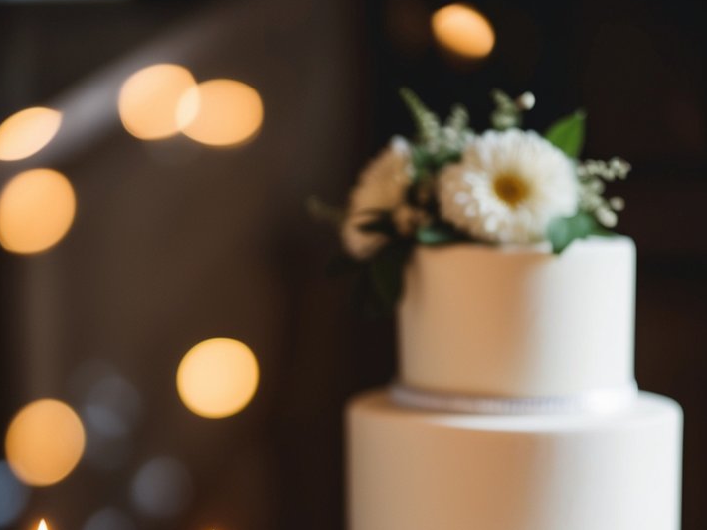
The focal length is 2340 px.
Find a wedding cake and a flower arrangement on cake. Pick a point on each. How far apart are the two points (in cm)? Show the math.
Wedding cake: pixel (506, 383), depth ≈ 154.3 cm
Flower arrangement on cake: pixel (474, 189), depth ≈ 150.5 cm
Offset in the image plane ≈ 12.3 cm
Depth offset = 154.3 - 150.5 = 3.8 cm
Total distance = √(offset in the image plane² + depth offset²) = √(12.3² + 3.8²) = 12.9 cm
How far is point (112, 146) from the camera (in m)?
1.878
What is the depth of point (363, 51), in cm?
190.3
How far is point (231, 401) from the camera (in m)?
1.954
